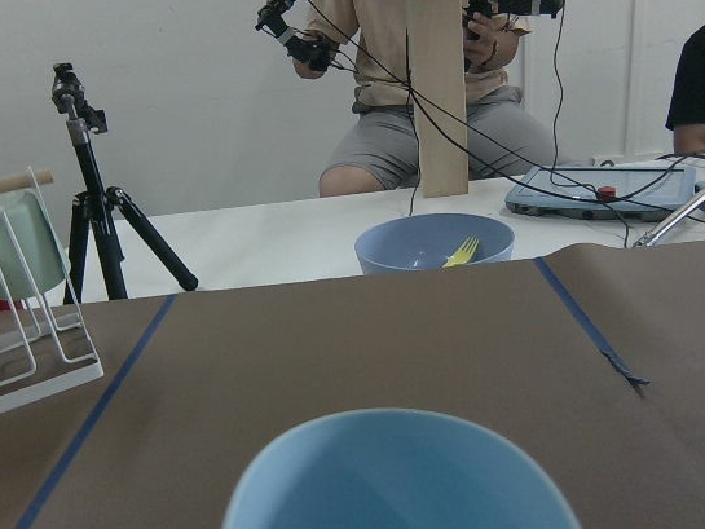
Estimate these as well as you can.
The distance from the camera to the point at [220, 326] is 584 millimeters.
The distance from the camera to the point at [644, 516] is 323 millimeters.
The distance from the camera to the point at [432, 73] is 1152 millimeters.
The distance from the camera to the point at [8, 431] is 459 millimeters.
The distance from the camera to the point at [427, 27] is 1124 millimeters.
